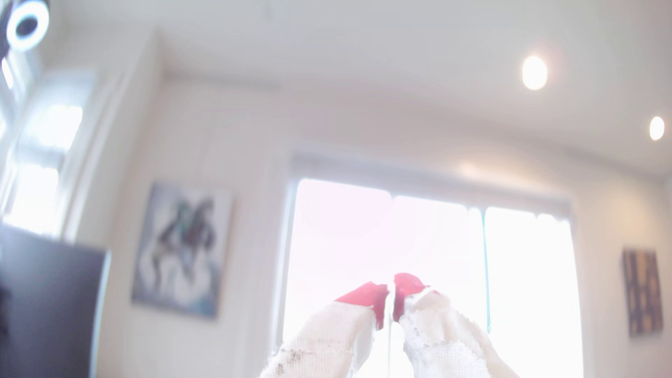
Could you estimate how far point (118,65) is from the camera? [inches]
It's 59.9in away.
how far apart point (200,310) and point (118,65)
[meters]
It's about 1.100m.
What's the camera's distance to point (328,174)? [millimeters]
About 1932mm from the camera.
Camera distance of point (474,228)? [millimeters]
About 1977mm.
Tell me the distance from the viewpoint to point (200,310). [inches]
Its depth is about 61.6in.
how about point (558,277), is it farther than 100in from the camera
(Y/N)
N
